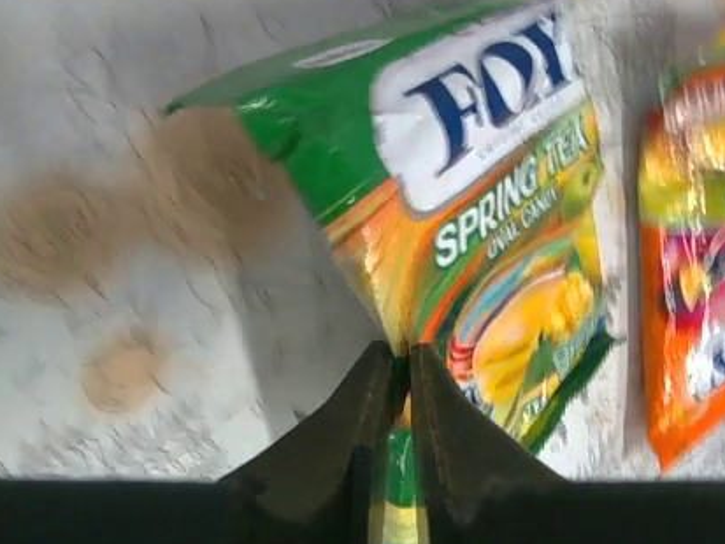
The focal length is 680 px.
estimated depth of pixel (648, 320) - 26.4 centimeters
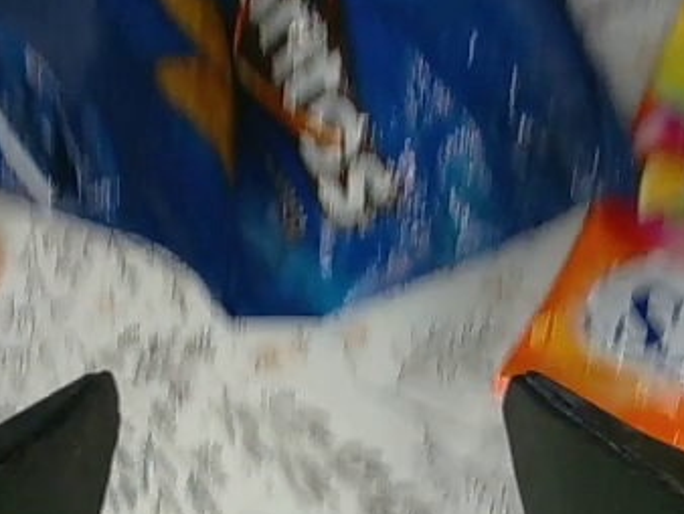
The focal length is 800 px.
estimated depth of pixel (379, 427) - 29.9 centimeters
